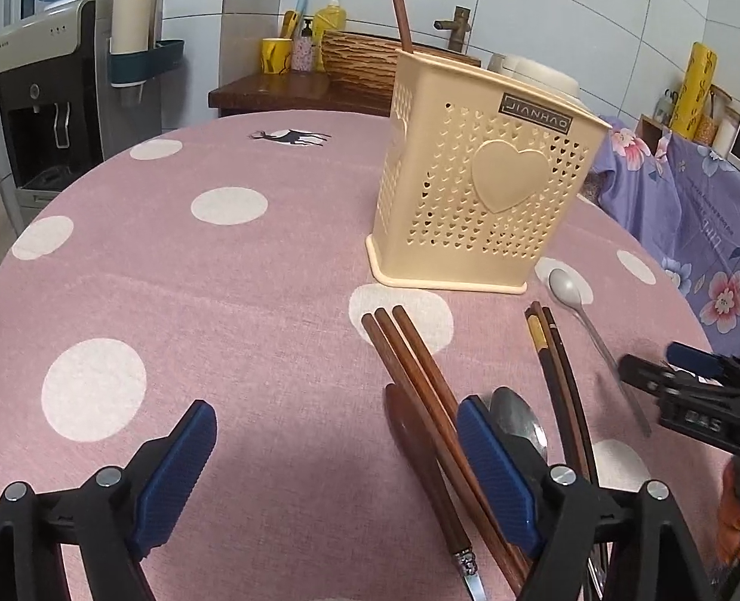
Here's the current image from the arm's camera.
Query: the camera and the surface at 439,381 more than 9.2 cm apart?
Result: Yes
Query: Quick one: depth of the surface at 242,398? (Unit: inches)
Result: ~6.8 in
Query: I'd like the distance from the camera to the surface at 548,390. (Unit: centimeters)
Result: ~21.5 cm
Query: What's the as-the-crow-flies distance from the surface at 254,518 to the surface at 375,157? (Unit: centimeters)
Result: ~41.6 cm
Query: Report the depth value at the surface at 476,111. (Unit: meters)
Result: ~0.176 m
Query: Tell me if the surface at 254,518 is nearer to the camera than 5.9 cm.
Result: No
